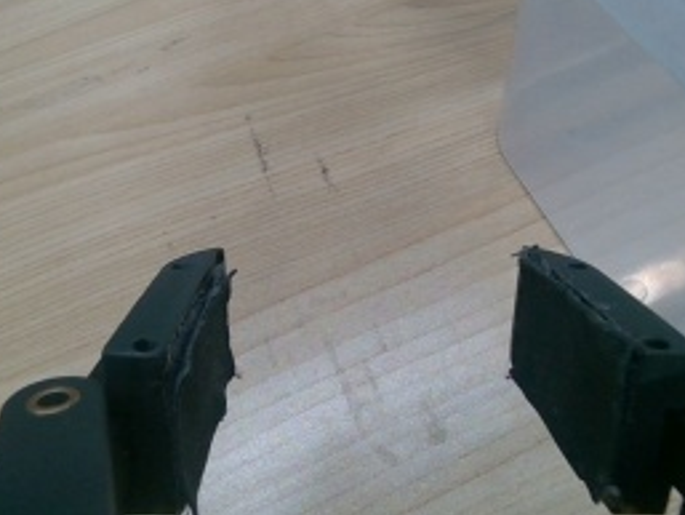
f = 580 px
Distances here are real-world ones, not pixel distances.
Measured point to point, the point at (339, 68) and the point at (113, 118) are 98 millimetres apart.
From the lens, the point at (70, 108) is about 245 millimetres away.
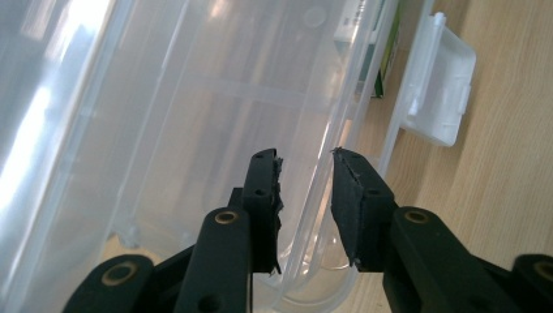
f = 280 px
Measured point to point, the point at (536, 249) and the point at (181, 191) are 309 millimetres apart.
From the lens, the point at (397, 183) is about 243 millimetres away.
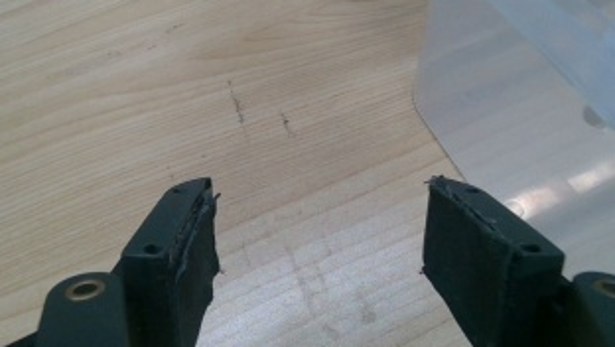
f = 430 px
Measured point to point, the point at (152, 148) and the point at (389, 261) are 131 millimetres apart.
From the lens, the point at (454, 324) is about 172 millimetres away.
